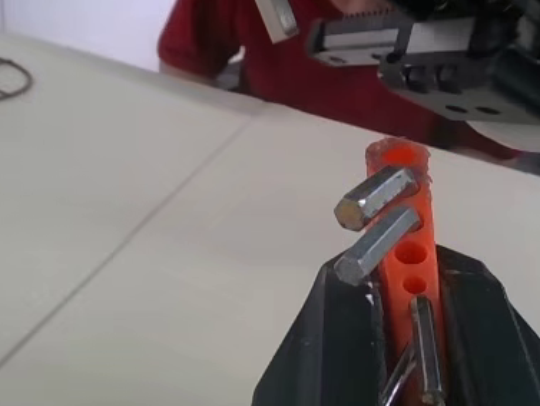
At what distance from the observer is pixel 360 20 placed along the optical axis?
138mm

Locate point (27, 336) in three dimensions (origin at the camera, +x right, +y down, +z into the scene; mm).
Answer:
(-123, 69, 304)

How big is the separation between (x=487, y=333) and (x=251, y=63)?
838 mm

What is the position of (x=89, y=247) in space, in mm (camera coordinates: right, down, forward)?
(-115, 29, 380)

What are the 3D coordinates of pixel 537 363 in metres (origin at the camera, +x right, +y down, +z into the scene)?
(0.032, 0.019, 0.064)

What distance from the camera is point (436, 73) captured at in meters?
0.12

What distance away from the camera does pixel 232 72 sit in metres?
0.95

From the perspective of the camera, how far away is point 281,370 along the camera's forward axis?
0.220ft

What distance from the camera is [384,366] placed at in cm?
6.4

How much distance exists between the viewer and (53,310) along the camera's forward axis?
32.4cm

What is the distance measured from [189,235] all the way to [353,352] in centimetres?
35.4

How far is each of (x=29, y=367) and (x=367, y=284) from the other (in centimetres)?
25.6

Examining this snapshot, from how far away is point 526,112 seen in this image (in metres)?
0.13

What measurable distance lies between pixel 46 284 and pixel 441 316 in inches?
12.15

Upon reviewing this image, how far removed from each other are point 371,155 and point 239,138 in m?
0.50

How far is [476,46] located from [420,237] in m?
0.05

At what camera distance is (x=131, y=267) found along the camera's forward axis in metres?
0.37

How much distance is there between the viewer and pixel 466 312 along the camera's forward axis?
2.78 inches
